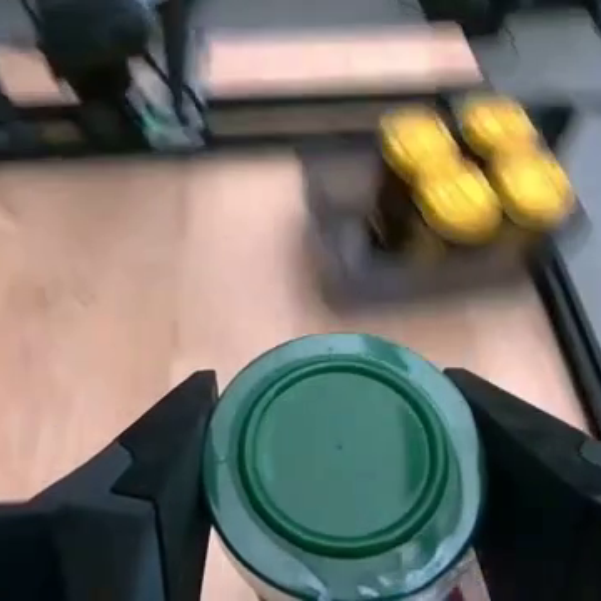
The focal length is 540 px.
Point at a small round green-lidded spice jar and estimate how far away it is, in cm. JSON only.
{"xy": [344, 449], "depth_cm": 8.7}
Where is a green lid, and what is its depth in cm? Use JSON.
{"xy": [227, 454], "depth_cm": 8.9}
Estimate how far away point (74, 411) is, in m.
0.391
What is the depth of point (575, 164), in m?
1.750
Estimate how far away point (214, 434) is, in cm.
9.1
